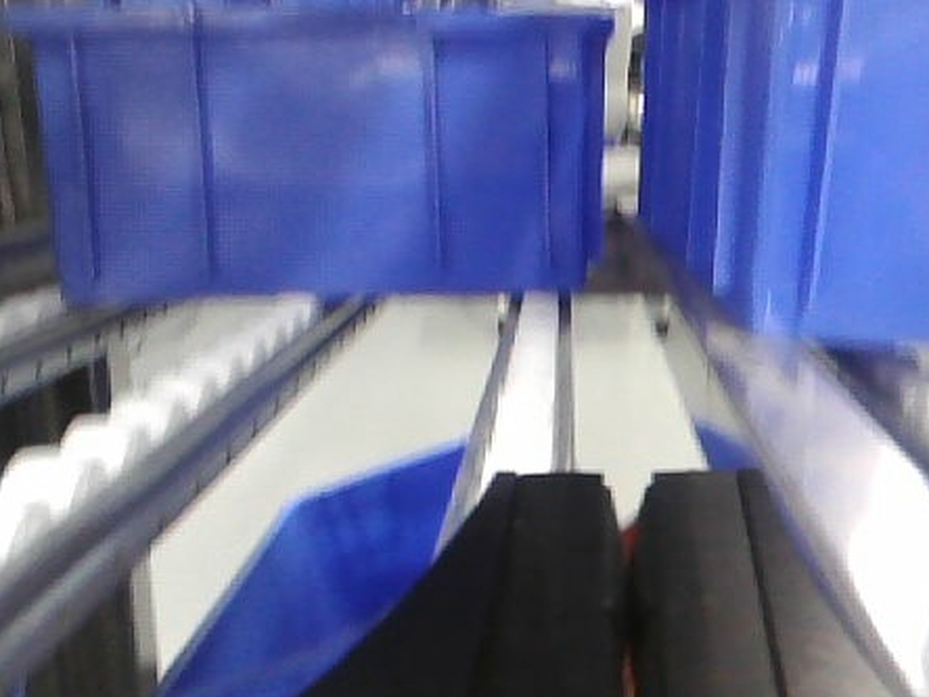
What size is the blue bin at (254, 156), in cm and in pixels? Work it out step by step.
True size ≈ 31.8 cm
Endpoints: (45, 153), (599, 161)
Size in the image = √((599 - 45)² + (161 - 153)²) = 554 px
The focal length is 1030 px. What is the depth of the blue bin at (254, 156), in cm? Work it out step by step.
Depth = focal length × true size / size in the image = 1030 × 31.8 / 554 = 59.1 cm
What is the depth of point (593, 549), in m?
0.095
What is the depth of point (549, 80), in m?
0.601
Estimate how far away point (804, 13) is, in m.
0.381
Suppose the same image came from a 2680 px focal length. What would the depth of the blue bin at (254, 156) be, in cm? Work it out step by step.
Depth = focal length × true size / size in the image = 2680 × 31.8 / 554 = 153.8 cm
